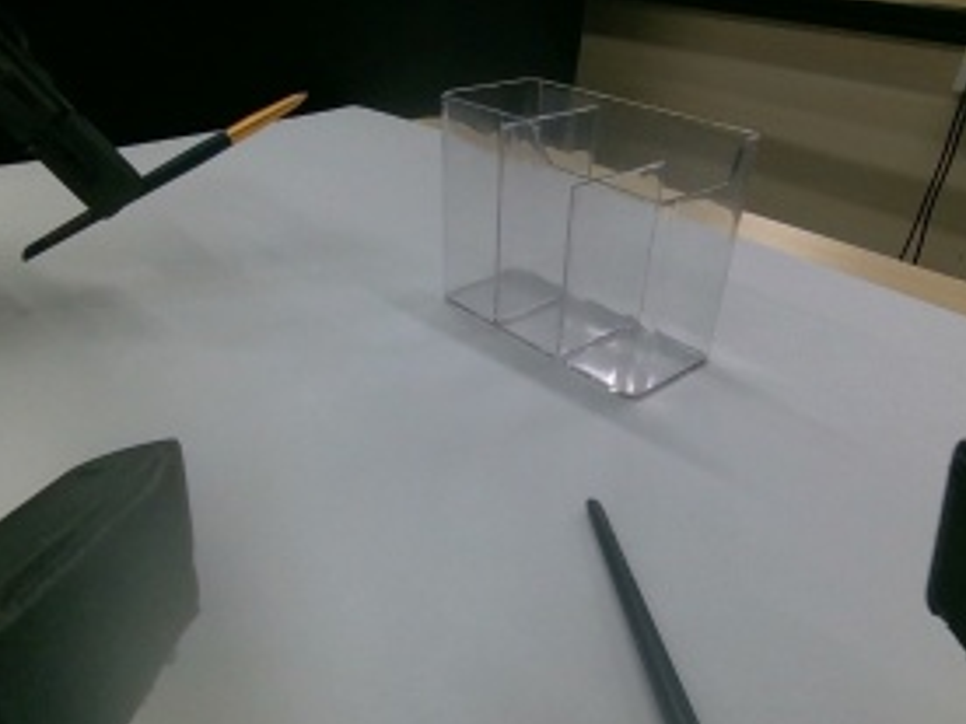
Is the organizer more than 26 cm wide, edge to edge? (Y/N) N.
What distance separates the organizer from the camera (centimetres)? 30.7
